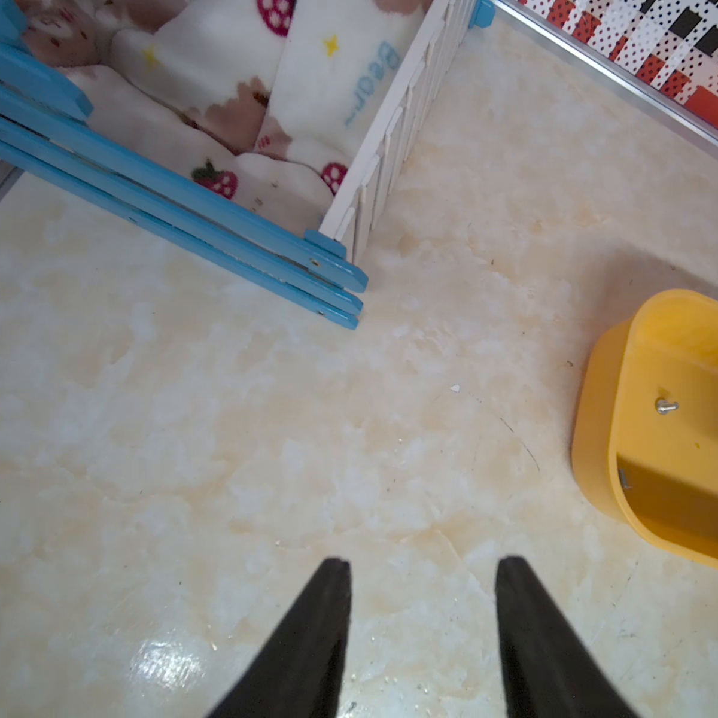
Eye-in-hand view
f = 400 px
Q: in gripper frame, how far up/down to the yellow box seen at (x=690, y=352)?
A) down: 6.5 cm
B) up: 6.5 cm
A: A) down: 6.5 cm
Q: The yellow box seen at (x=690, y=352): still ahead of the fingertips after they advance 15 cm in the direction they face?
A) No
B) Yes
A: B) Yes
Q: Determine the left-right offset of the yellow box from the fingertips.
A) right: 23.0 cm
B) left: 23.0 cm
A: A) right: 23.0 cm
